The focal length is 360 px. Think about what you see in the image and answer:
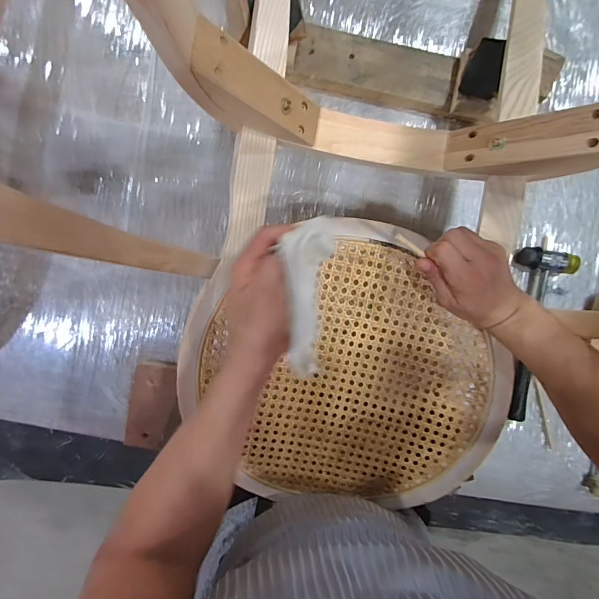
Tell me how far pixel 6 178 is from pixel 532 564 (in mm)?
1960

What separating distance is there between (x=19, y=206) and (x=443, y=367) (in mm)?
487

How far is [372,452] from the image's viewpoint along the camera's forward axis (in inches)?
21.19

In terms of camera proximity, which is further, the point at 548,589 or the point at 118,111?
the point at 548,589

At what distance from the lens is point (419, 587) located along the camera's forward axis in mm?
265

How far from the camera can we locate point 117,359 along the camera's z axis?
1.895 feet

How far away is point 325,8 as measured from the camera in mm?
594

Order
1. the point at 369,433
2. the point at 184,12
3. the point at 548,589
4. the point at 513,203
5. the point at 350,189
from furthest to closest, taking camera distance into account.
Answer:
the point at 548,589
the point at 350,189
the point at 369,433
the point at 513,203
the point at 184,12

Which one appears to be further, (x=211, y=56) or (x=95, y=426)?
(x=95, y=426)

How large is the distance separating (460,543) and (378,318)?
1.338 metres

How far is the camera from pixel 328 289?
49.2cm

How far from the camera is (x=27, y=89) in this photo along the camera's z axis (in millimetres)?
559

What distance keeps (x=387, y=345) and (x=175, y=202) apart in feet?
1.306

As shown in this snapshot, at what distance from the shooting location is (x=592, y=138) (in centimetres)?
37.2

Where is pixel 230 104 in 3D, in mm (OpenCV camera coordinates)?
(-75, -212, 391)

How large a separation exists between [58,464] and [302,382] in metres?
1.284

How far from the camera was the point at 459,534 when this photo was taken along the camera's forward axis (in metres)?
1.372

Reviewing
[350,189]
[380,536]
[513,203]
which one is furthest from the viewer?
[350,189]

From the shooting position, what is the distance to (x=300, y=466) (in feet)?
1.790

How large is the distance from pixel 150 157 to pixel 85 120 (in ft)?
0.372

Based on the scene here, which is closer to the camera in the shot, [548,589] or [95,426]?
[95,426]

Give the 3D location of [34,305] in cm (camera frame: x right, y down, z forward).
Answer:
(-42.2, 1.0, 57.2)

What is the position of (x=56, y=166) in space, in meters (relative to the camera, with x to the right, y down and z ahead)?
(-0.380, -0.208, 0.562)
